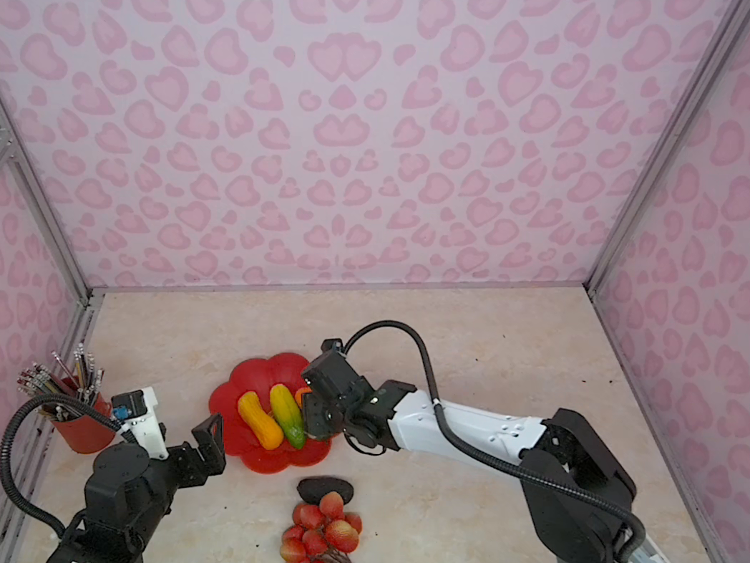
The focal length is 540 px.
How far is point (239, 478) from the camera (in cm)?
93.5
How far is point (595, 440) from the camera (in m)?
0.529
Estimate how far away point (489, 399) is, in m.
1.055
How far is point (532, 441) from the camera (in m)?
0.525
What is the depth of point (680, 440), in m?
1.006
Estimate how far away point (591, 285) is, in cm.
124.9
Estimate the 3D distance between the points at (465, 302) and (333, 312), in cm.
30.3
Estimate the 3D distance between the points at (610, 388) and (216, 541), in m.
0.802
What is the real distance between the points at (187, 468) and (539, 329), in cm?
83.4
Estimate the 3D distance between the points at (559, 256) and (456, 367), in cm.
38.2
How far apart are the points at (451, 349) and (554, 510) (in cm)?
64.8
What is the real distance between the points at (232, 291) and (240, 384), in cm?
29.5
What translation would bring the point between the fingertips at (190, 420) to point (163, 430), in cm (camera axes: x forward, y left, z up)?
1.2, 4.2, -1.5
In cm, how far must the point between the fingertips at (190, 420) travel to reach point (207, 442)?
9.7
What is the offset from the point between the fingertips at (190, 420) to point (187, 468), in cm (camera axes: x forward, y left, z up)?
-9.6, -1.7, -4.3
